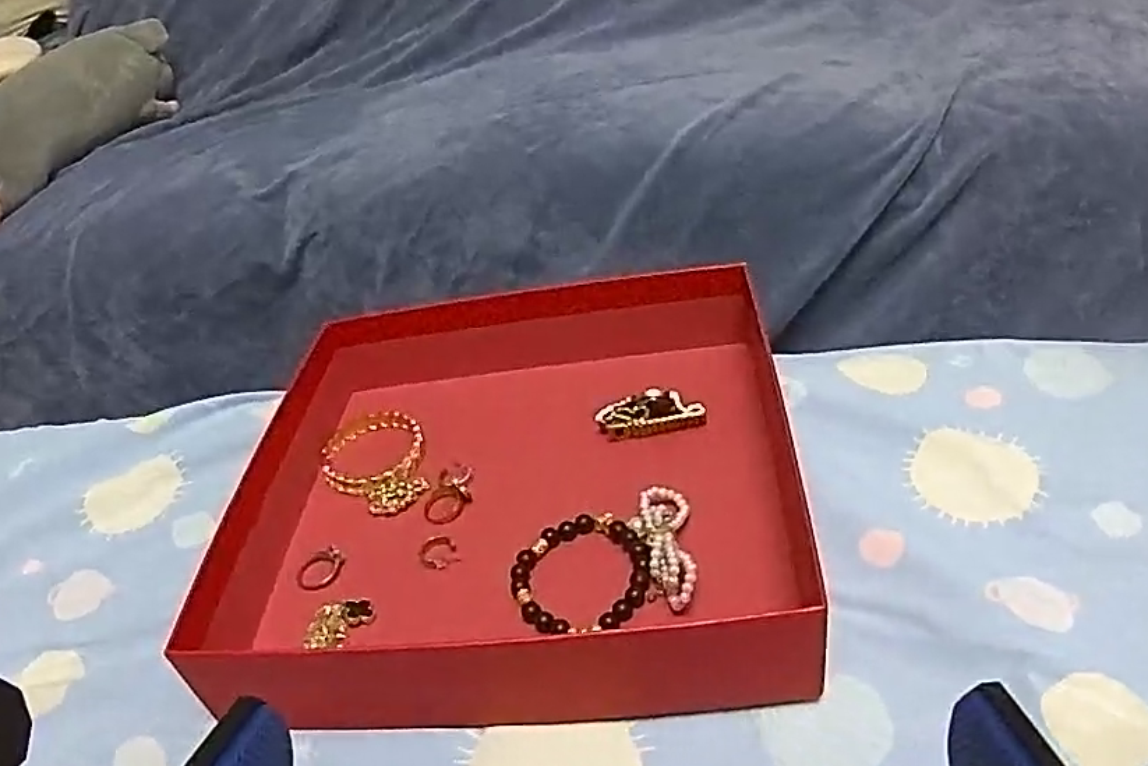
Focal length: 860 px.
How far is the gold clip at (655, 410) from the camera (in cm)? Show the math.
Real span: about 4.9 cm
Opposite edges: (596, 422), (695, 403)
Span in pixels = sqrt((695 - 596)^2 + (422 - 403)^2) = 101 px
Distance from the camera = focal length * real span / span in pixels = 860 * 4.9 / 101 = 41.7 cm
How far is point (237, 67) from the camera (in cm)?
120.1
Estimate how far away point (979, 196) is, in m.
0.79
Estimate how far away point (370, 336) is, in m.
0.47
